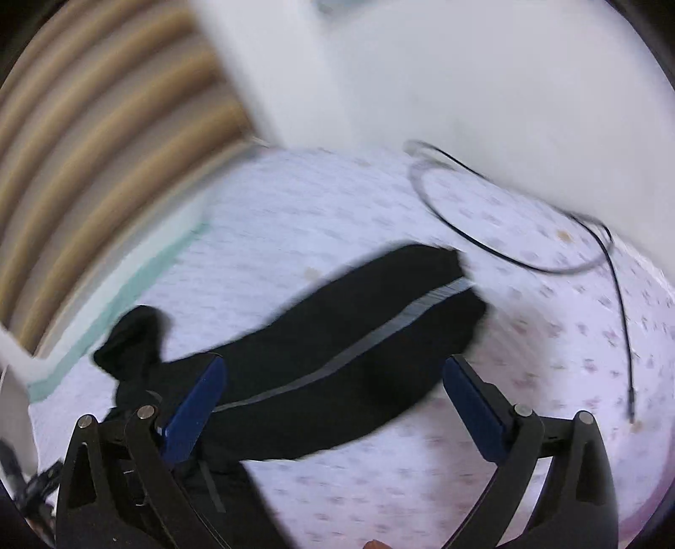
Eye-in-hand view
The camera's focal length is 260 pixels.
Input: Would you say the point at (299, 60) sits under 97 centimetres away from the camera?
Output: Yes.
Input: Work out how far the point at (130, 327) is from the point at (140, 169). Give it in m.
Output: They're about 0.461 metres apart.
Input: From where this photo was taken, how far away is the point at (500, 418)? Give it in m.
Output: Roughly 0.063 metres from the viewpoint.
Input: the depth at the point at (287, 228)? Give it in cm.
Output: I'd say 42.1 centimetres.
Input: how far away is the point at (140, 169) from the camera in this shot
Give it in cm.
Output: Depth: 55.7 centimetres.
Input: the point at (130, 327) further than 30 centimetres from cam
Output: Yes.
